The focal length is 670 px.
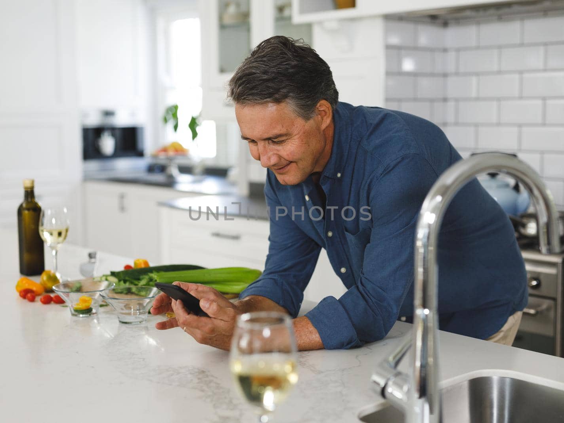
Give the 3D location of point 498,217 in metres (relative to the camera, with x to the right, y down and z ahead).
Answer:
(0.60, 0.02, 1.87)

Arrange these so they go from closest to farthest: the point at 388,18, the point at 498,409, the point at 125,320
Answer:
the point at 498,409 → the point at 125,320 → the point at 388,18

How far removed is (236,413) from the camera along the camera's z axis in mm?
1121

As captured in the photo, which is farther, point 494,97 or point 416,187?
point 494,97

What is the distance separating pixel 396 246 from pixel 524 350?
357mm

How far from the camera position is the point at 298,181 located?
165 cm

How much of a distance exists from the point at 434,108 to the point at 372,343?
6.66 ft

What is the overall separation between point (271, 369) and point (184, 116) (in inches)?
207

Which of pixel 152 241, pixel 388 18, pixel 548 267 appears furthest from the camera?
pixel 152 241

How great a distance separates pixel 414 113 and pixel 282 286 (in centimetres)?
180

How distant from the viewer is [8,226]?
5.05 metres

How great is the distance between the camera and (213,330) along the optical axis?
1.40m

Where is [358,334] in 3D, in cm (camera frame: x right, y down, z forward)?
(17, 27, 146)

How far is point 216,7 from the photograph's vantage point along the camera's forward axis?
386 centimetres

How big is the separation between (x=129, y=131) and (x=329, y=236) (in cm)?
449

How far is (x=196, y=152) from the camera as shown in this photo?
578 centimetres

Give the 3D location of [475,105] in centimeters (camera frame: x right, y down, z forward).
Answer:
(93, -51, 324)

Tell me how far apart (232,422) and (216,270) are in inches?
30.9

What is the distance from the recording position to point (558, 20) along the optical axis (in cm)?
289

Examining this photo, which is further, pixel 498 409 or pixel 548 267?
pixel 548 267

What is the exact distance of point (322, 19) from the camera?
313 cm

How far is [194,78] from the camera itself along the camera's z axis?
19.5 feet
